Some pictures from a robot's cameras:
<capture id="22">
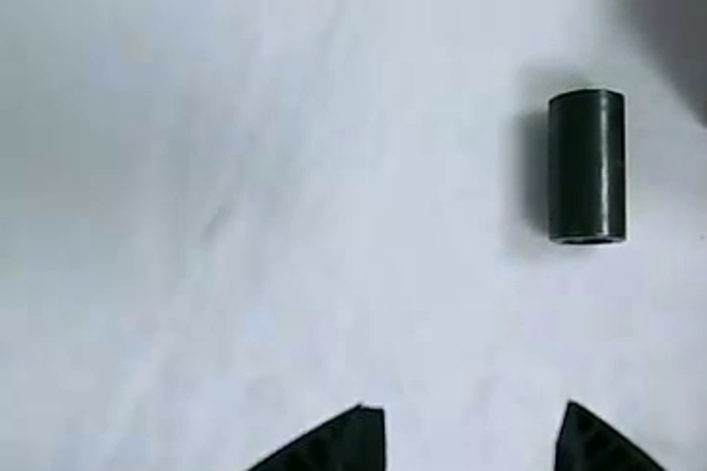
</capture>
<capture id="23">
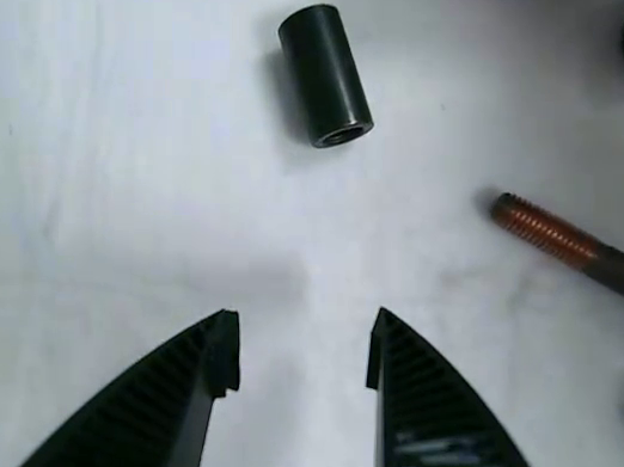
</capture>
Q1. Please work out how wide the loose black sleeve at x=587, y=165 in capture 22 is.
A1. approx. 1.8 centimetres

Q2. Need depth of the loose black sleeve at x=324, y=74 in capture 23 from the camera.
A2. approx. 15.2 centimetres

